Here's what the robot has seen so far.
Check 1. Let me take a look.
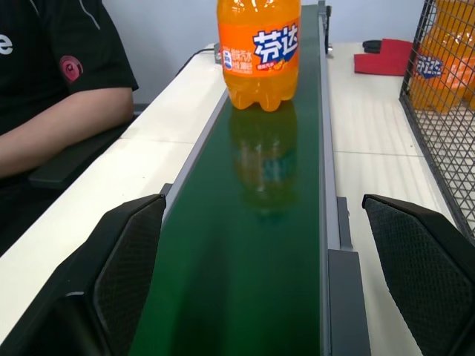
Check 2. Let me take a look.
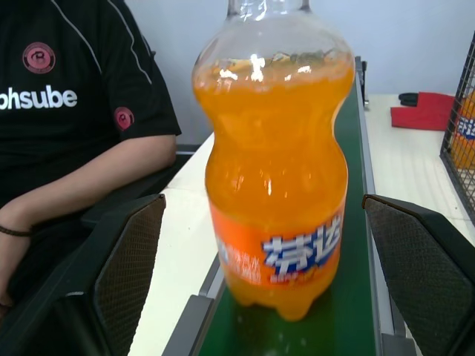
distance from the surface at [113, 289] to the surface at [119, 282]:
0.003 m
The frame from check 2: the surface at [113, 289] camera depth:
0.063 m
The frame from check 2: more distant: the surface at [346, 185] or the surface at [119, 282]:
The surface at [346, 185]
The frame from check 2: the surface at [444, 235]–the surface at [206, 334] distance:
0.117 m
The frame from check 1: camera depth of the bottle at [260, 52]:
0.217 m
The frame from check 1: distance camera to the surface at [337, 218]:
0.151 m
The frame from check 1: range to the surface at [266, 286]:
0.123 m
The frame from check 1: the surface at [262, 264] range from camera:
0.132 m
